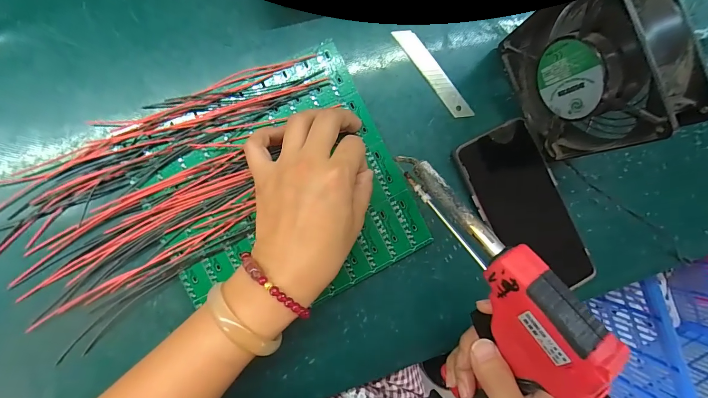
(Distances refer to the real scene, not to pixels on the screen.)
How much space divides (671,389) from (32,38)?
1167 millimetres

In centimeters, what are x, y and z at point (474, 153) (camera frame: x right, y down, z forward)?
(14.7, -5.5, 41.7)

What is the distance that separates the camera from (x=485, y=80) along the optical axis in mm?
324

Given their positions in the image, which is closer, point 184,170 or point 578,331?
point 578,331

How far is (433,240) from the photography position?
30.8cm

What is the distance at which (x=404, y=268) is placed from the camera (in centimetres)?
30.6

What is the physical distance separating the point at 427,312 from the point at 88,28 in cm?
36.8

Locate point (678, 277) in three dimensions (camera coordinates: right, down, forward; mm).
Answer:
(1043, 252, 1103)

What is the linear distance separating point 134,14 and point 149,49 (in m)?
0.03

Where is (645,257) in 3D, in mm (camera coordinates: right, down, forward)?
(290, 58, 341)

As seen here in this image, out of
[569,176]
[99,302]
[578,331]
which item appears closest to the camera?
[578,331]

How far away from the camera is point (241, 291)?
8.85 inches

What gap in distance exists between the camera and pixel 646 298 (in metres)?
0.70

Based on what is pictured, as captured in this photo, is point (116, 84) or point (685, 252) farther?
point (685, 252)

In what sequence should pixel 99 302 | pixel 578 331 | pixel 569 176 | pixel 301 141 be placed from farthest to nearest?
pixel 569 176 > pixel 99 302 > pixel 301 141 > pixel 578 331

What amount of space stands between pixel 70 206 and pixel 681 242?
0.54 metres

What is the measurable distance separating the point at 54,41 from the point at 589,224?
19.25 inches

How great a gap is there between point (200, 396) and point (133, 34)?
279 millimetres

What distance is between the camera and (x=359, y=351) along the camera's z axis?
0.975 ft

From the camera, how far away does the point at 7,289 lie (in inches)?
10.33

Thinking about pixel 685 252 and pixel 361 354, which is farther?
pixel 685 252

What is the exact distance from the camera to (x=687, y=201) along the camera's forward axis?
1.115 ft

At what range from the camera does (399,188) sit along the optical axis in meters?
0.30
